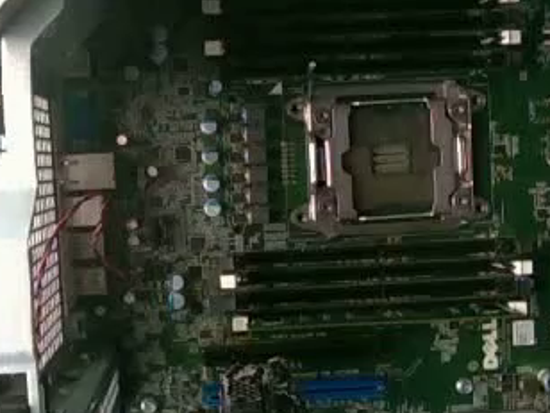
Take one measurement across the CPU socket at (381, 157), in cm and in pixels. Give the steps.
Real size: about 8.2 cm
Edge pixels: (309, 160), (470, 154)
Size in the image = sqrt((470 - 309)^2 + (160 - 154)^2) = 161 px
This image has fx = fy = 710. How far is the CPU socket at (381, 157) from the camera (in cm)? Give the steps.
Distance = focal length * real size / size in the image = 710 * 8.2 / 161 = 36.2 cm
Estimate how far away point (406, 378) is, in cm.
36.5
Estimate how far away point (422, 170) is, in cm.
35.8
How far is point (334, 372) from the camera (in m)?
0.363
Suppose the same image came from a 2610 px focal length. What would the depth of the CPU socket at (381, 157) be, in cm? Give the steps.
Distance = focal length * real size / size in the image = 2610 * 8.2 / 161 = 132.9 cm
